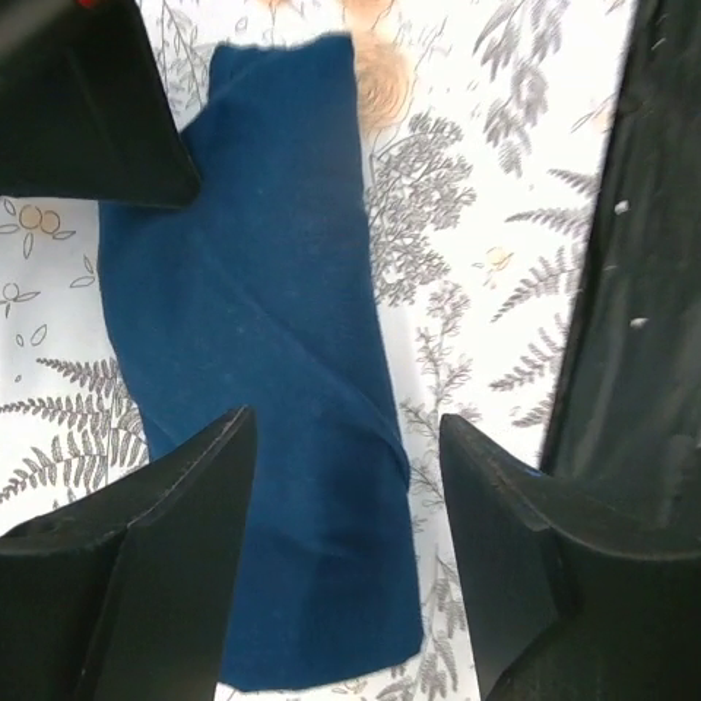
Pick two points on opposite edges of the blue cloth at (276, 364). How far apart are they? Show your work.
Actual size ≈ 9.6 cm
Opposite edges: (127, 385), (383, 350)
Apparent size = √((383 − 127)² + (385 − 350)²) = 258 px
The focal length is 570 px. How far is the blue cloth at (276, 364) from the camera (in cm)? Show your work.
Distance from the camera = focal length × actual size / apparent size = 570 × 9.6 / 258 = 21.2 cm
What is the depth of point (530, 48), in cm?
24.0
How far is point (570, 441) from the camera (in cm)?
25.7
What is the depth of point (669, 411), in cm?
25.7
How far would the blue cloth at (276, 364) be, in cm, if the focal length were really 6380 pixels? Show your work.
Distance from the camera = focal length × actual size / apparent size = 6380 × 9.6 / 258 = 237.4 cm
